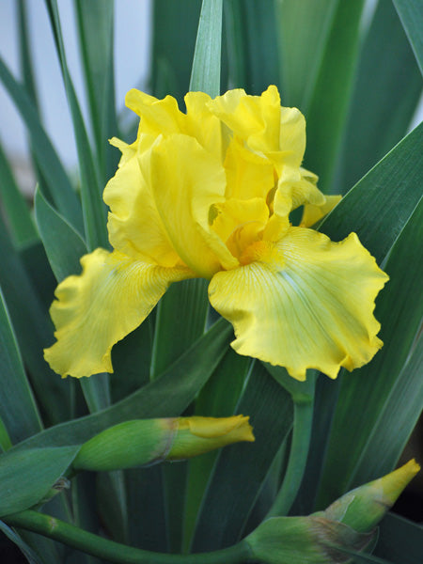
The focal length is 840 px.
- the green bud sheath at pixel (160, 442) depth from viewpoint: 0.31 metres.
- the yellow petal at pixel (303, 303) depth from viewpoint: 0.27 metres.
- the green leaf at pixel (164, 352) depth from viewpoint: 0.36 metres.
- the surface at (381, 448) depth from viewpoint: 0.36 metres.
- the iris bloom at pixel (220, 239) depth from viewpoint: 0.28 metres.
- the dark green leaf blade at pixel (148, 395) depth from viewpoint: 0.34 metres.
